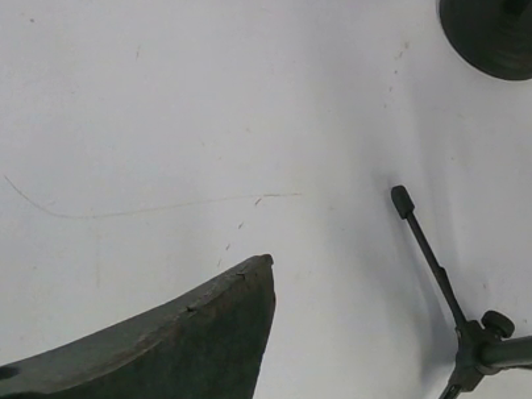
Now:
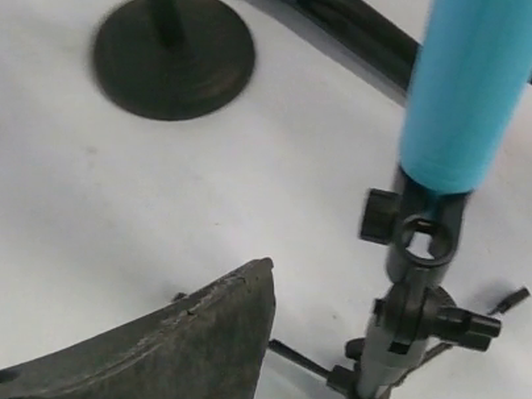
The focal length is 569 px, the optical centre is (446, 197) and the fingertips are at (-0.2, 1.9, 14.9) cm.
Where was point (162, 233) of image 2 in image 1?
[413, 137]
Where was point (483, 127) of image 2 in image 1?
out of view
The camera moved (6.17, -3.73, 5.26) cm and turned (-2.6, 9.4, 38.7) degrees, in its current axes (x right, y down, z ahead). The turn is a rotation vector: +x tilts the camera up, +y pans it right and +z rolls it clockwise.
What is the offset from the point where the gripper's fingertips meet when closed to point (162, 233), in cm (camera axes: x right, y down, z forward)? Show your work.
In image 1: (413, 137)
Lens distortion: small
Without the rotation = (413, 137) rotated by (2.6, -9.4, -38.7) degrees = (284, 177)
Disparity in x = 284 - 162 = 122 px
Pixels from centre = 284 - 446 = -162 px
Depth = (focal length · move right - pixels from centre · move ahead) / disparity = (569 · 6.17 - (-162) · 5.26) / 122 = (3510.73 - (-852.12)) / 122 = 4362.85 / 122 = 35.8 cm
Right of the camera ≈ -18.1 cm
Down from the camera ≈ 2.3 cm
Offset = (right, down, depth) - fingertips = (-18.1, 2.3, 35.8) - (-0.2, 1.9, 14.9) = (-17.9, 0.4, 20.9) cm
Is that point where the fingertips would close? no
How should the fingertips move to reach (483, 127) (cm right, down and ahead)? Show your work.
In image 1: out of view, so can't triangulate
Depth ≈ 16.5 cm
Right of the camera = (x - centre x) · depth / focal length = (483 - 446) · 16.5 / 569 = 1.1 cm
Down from the camera = (y - centre y) · depth / focal length = (127 - 197) · 16.5 / 569 = -2.0 cm
Offset = (right, down, depth) - fingertips = (1.1, -2.0, 16.5) - (-0.2, 1.9, 14.9) = (1.3, -3.9, 1.6) cm
Is that point where the fingertips would close? no
